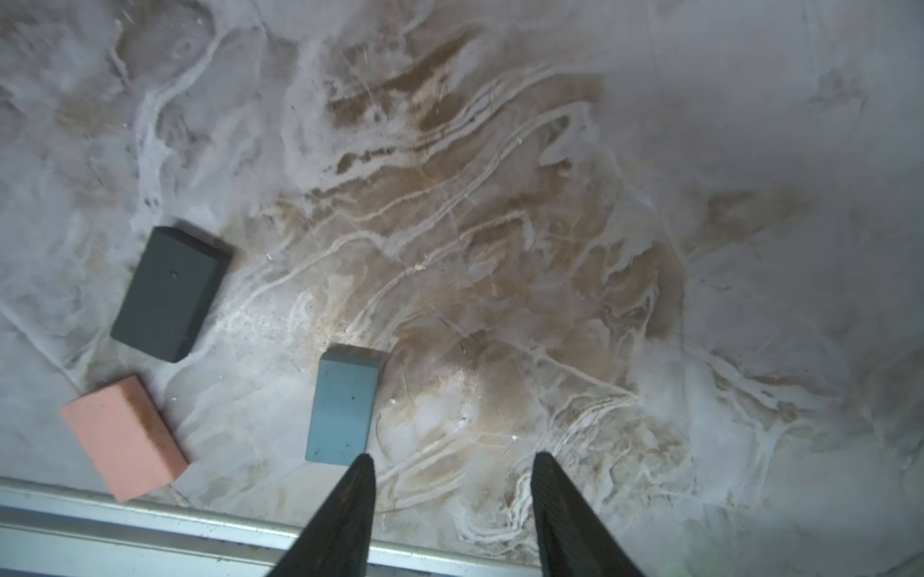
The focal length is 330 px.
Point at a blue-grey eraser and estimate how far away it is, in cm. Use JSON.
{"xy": [351, 365], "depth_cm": 13.5}
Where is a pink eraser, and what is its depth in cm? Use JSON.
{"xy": [113, 419], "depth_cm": 12.8}
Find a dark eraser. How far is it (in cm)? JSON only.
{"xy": [181, 269], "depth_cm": 12.1}
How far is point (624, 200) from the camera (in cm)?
14.6
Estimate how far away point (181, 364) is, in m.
0.137
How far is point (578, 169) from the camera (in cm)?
14.1
